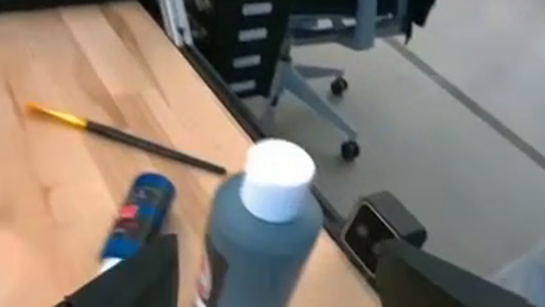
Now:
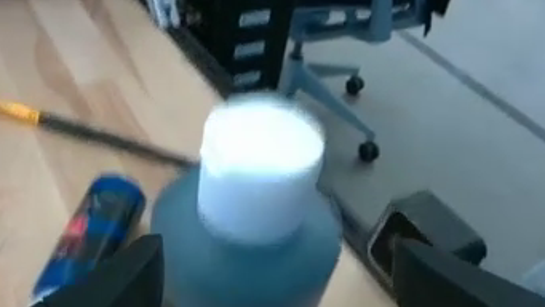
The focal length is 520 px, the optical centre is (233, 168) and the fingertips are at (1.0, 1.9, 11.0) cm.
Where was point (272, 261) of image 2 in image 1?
[282, 233]
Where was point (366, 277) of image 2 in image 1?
[340, 254]
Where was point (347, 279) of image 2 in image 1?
[325, 255]
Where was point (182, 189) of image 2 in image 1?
[231, 191]
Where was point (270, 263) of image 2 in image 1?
[281, 234]
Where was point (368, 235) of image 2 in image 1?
[342, 223]
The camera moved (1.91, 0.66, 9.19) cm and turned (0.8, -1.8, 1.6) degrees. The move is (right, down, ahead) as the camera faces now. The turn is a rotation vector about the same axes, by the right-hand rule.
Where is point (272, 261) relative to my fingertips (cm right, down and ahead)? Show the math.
In image 1: (282, 233)
Lens distortion: small
Without the rotation = (282, 233) rotated by (-0.8, 1.8, -1.6) degrees = (301, 239)
Shift in x = 301 − 272 = 29 px
Pixels from centre = 301 − 233 = 68 px
Depth = (focal length × move right − pixels from centre × move ahead) / shift = (520 × 1.91 − 68 × 9.19) / 29 = (993.2 − 624.92) / 29 = 368.28 / 29 = 12.7 cm
Right of the camera = (x − centre x) × depth / focal length = (272 − 233) × 12.7 / 520 = 1.0 cm
Down from the camera = (y − centre y) × depth / focal length = (261 − 168) × 12.7 / 520 = 2.3 cm
Offset = (right, down, depth) − fingertips = (1.0, 2.3, 12.7) − (1.0, 1.9, 11.0) = (0.0, 0.4, 1.7) cm
Between the fingers? no
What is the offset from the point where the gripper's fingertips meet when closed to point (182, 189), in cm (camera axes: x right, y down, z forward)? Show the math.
In image 1: (231, 191)
Lens distortion: small
Without the rotation = (231, 191) rotated by (-0.8, 1.8, -1.6) degrees = (248, 198)
Shift in x = 248 − 182 = 66 px
Pixels from centre = 248 − 233 = 15 px
Depth = (focal length × move right − pixels from centre × move ahead) / shift = (520 × 1.91 − 15 × 9.19) / 66 = (993.2 − 137.85) / 66 = 855.35 / 66 = 13.0 cm
Right of the camera = (x − centre x) × depth / focal length = (182 − 233) × 13.0 / 520 = -1.3 cm
Down from the camera = (y − centre y) × depth / focal length = (189 − 168) × 13.0 / 520 = 0.5 cm
Offset = (right, down, depth) − fingertips = (-1.3, 0.5, 13.0) − (1.0, 1.9, 11.0) = (-2.3, -1.4, 2.0) cm
Between the fingers? no
